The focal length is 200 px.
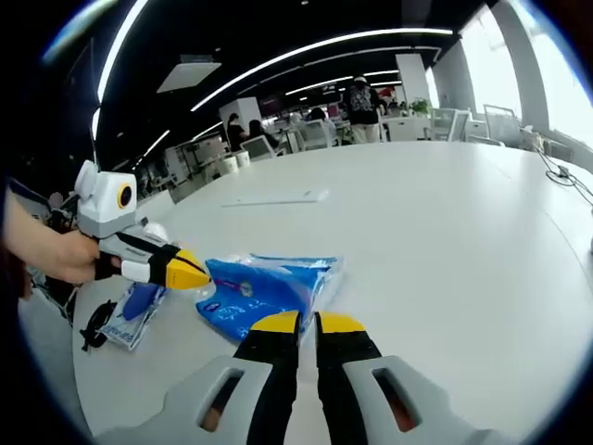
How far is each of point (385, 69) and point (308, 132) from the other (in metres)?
3.66

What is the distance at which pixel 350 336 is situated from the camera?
76 mm

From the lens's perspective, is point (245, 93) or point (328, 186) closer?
point (328, 186)

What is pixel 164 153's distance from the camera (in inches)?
171.41

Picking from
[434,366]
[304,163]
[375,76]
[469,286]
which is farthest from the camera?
[375,76]

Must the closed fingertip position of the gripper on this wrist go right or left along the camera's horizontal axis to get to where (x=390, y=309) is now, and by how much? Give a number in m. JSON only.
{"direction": "right", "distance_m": 0.058}

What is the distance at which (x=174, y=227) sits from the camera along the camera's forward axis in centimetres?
47.2

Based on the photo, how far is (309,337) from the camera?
0.460 ft

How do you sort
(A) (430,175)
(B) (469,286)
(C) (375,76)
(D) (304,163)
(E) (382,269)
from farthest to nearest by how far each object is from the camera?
(C) (375,76) > (D) (304,163) > (A) (430,175) > (E) (382,269) > (B) (469,286)

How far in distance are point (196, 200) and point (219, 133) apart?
5.73 m

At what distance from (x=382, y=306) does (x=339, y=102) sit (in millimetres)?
3396

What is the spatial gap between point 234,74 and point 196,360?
16.517ft

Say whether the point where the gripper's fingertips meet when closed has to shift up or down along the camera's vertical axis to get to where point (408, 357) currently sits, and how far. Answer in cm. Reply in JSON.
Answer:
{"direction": "down", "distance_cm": 3.5}

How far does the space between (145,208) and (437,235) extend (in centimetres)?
229.0

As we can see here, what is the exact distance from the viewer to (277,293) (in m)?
0.16

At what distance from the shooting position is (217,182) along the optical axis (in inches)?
35.03

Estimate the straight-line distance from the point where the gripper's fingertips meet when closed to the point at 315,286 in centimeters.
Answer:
2.5

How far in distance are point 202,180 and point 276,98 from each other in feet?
10.17

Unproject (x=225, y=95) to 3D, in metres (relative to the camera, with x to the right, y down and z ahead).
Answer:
(-2.333, -3.809, 4.376)

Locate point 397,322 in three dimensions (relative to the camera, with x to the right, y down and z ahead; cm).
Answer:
(7.0, 7.4, 12.6)

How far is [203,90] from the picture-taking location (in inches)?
135.63

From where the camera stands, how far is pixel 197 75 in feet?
7.37

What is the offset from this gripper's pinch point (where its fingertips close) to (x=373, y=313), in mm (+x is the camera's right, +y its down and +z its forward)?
(44, 15, 12)

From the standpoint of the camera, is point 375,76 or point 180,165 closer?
point 375,76

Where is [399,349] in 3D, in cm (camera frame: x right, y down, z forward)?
(6.6, 8.7, 10.6)

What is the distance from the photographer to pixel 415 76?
132.42 inches

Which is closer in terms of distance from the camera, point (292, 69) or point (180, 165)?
point (292, 69)
